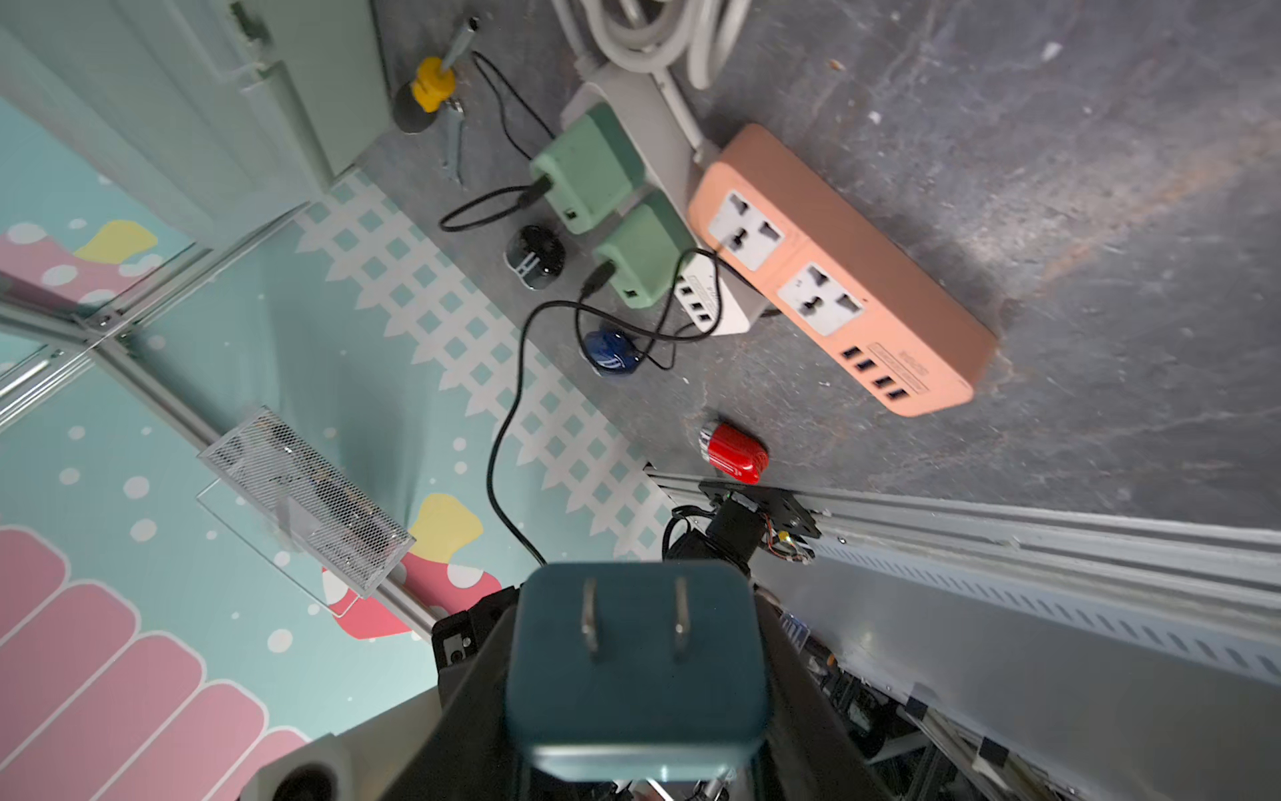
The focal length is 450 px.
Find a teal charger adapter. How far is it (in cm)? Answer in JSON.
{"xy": [594, 168], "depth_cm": 22.2}
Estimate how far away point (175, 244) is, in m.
0.644
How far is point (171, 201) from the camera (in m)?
0.350
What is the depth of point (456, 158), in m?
0.450
